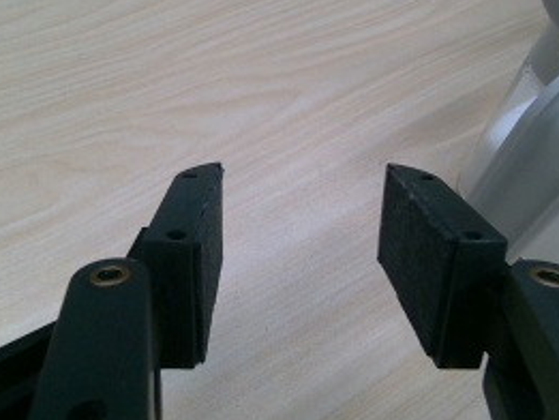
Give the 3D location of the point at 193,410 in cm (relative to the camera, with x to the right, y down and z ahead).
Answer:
(-2.7, 6.3, 14.5)

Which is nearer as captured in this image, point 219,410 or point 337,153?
point 219,410

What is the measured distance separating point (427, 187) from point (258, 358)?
0.291 ft

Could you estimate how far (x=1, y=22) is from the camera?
253mm

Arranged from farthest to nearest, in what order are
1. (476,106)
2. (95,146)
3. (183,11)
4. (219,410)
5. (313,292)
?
(183,11) → (476,106) → (95,146) → (313,292) → (219,410)

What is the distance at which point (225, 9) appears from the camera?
0.908 ft

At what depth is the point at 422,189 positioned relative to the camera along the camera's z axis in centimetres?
9.6

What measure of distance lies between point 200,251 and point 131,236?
10.8 cm

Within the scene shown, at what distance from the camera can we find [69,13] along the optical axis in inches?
10.33

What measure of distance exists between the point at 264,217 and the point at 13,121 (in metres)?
0.127

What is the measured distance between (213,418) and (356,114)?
15.3 centimetres

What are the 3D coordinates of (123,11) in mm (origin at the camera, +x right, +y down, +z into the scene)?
(-92, -117, 268)

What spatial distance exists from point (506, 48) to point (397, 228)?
0.733 feet

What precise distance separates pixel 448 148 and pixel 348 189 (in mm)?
58

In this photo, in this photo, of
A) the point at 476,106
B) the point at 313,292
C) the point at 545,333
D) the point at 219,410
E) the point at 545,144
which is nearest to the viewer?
the point at 545,333

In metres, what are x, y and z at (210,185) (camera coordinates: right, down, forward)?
(-0.015, -0.005, 0.100)

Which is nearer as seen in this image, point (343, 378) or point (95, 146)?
point (343, 378)

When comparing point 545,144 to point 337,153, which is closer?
point 545,144

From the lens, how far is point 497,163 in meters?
0.132

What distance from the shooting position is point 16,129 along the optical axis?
20.7 centimetres

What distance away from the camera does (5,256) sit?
171mm

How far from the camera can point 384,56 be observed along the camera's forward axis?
0.260m

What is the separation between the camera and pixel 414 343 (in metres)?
0.164
